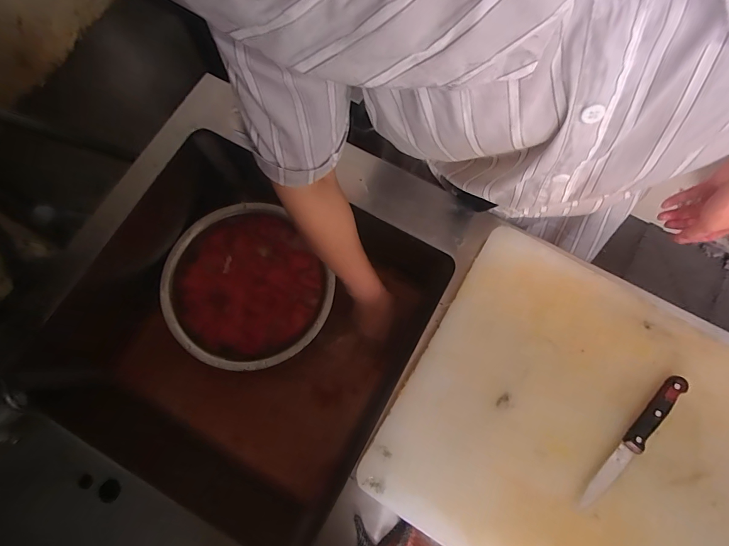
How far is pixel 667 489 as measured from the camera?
0.361 metres

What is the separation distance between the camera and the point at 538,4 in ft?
0.519

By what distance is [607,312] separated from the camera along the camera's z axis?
41.9 cm

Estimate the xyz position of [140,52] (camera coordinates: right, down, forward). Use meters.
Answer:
(-0.558, -0.547, 0.931)

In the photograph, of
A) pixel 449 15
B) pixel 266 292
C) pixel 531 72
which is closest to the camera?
pixel 449 15

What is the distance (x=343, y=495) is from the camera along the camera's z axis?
0.392m

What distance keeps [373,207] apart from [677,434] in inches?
16.78

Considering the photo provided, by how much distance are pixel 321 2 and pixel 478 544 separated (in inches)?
18.31

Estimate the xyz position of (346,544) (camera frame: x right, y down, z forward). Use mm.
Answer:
(-19, 296, 387)

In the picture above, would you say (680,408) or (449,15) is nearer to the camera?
(449,15)

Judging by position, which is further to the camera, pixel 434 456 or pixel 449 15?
pixel 434 456

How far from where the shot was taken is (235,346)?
560mm

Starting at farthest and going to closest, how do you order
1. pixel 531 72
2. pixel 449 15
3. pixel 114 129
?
pixel 114 129 > pixel 531 72 > pixel 449 15

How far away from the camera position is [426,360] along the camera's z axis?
0.401 metres

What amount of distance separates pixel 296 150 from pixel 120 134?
859 mm

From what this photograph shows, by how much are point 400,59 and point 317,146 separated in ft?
0.425

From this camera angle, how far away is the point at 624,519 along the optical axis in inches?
13.92

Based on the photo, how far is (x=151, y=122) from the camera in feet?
3.320

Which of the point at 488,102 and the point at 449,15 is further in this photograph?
the point at 488,102

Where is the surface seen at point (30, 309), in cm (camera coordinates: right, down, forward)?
(-40.7, 4.5, 44.8)

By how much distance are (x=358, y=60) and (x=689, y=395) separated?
1.557ft

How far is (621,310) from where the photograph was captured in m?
0.421

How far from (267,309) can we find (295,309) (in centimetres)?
4.7
